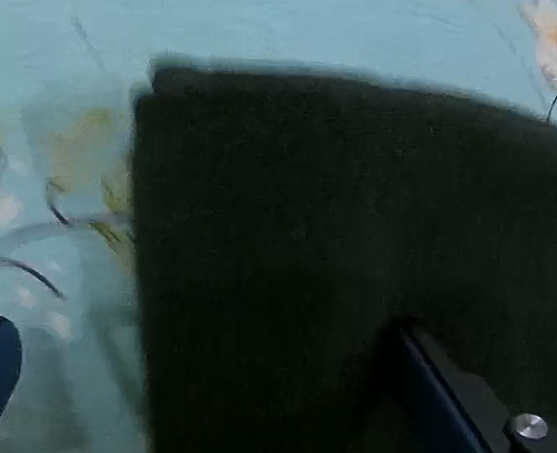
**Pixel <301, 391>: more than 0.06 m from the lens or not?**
Yes

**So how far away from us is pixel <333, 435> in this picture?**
I'd estimate 0.123 m.

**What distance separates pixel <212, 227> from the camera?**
About 0.125 m.

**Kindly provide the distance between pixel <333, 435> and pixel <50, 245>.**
Just about 0.097 m.

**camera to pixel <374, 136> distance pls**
Close to 0.138 m.

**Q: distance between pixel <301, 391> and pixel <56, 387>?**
Just about 0.069 m.

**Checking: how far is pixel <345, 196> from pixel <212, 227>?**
~0.036 m

